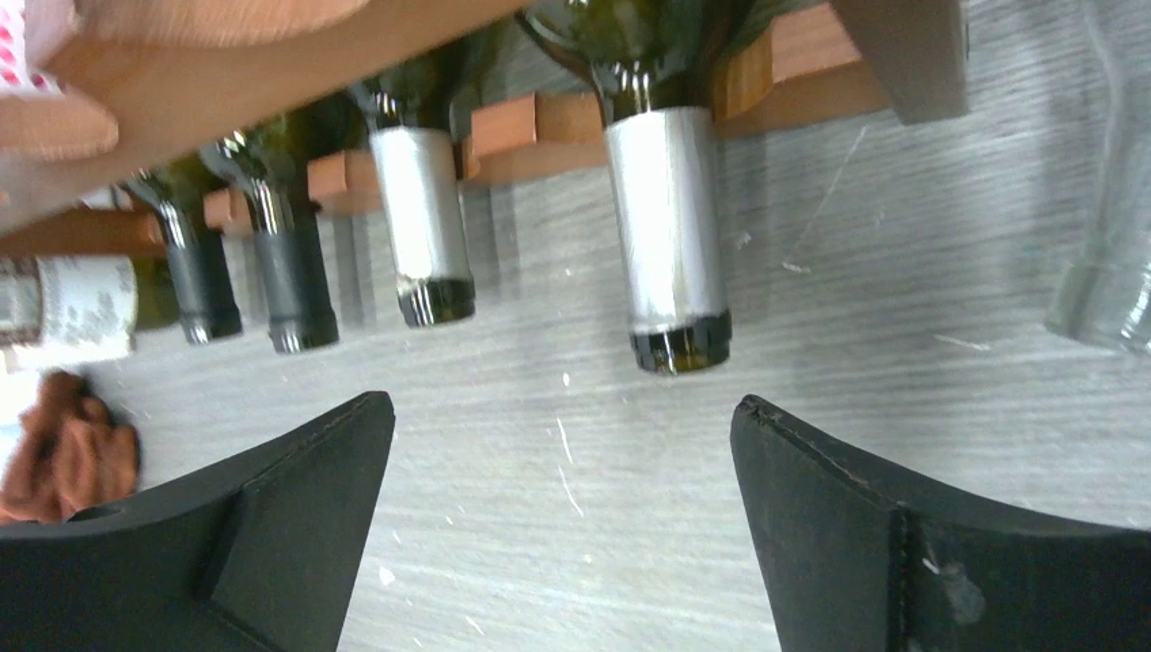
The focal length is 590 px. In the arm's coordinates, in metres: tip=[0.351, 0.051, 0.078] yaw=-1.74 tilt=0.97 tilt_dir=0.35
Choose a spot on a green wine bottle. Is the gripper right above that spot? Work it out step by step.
Green wine bottle: at (170, 186)
Going straight down, the gripper lands at: (672, 373)
Gap right in the image: about -0.263 m
Gap up in the image: about 0.083 m
Image right, in the arm's axes = (cos(yaw), sin(yaw)) = (cos(-1.74), sin(-1.74)) = (-0.168, -0.986)
Image up, in the arm's axes = (-sin(yaw), cos(yaw)) = (0.986, -0.168)
Move = gap right * image right + gap up * image up = -0.263 * (-0.168, -0.986) + 0.083 * (0.986, -0.168) = (0.126, 0.245) m
Goal = tip + move = (0.351, 0.051) + (0.126, 0.245) = (0.477, 0.296) m
Length of the move = sqrt(0.126^2 + 0.245^2) = 0.276 m
Lined up (within 0.02 m)? 0.276 >= 0.02, so no
